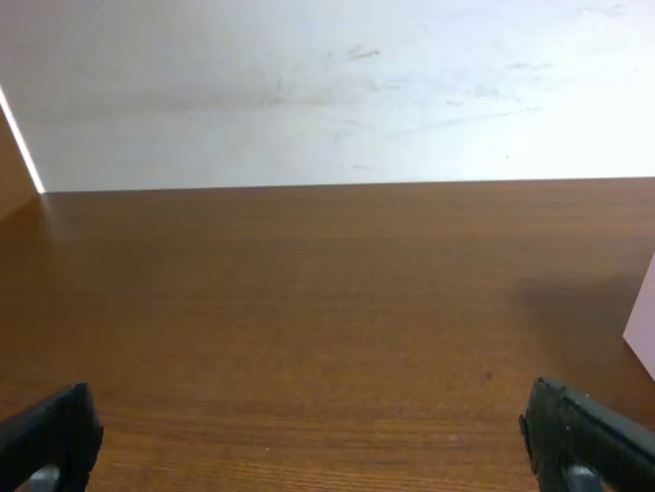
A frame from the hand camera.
1. Please compute the straight-line distance between pixel x=86, y=217 and pixel x=535, y=331. Report lengths in cm. Leave out the unit.
56.6
2. So how far away from us is pixel x=44, y=157 in this picture in cm? Leave out the unit.
65.7
3. I'd like the distance from the camera to pixel x=111, y=166. Report lengths in cm. Leave out the unit.
65.1
